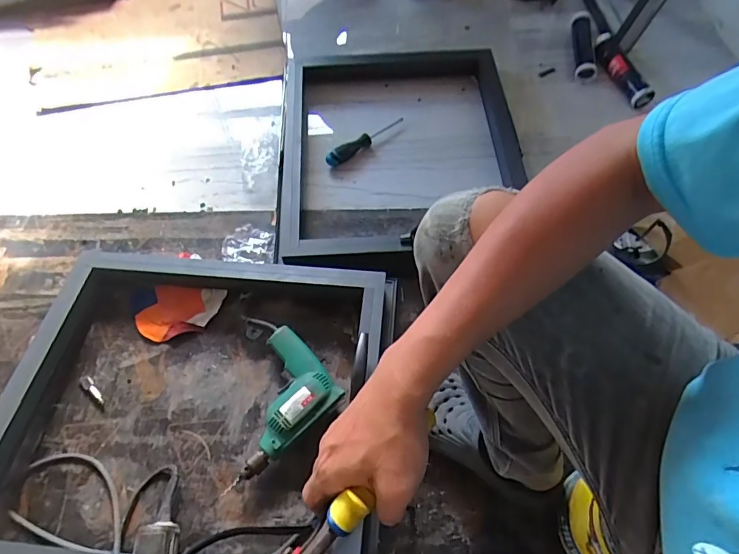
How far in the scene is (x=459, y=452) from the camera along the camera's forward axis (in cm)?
66.6

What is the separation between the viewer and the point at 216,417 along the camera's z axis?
741 mm

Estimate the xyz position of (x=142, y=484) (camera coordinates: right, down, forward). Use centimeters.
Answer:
(-34.4, 31.3, 69.6)

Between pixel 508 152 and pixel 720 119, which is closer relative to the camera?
pixel 720 119

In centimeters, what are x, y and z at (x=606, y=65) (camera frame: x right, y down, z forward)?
(55.5, -49.5, 107.5)

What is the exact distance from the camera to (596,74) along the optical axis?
1.070 m

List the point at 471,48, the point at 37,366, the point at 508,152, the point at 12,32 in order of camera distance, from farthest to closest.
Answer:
the point at 12,32 → the point at 471,48 → the point at 508,152 → the point at 37,366

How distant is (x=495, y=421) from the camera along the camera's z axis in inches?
22.71

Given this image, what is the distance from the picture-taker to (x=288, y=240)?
85.8cm

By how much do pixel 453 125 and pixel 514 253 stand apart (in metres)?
0.798

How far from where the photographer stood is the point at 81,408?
745 millimetres

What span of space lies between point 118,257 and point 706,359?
836 mm

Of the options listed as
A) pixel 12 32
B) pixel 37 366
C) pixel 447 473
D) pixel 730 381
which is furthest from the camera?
pixel 12 32

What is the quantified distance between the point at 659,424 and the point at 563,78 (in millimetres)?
997

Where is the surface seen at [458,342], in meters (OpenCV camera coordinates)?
(0.063, 0.046, 0.324)

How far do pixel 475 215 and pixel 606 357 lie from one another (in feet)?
0.533

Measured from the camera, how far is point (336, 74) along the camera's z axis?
1104mm

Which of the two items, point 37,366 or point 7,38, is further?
point 7,38

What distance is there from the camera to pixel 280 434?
2.235 ft

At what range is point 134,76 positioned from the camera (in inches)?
46.21

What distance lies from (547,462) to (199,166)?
886 mm

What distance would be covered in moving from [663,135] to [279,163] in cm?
80.2

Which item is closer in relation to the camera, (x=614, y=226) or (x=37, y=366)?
(x=614, y=226)
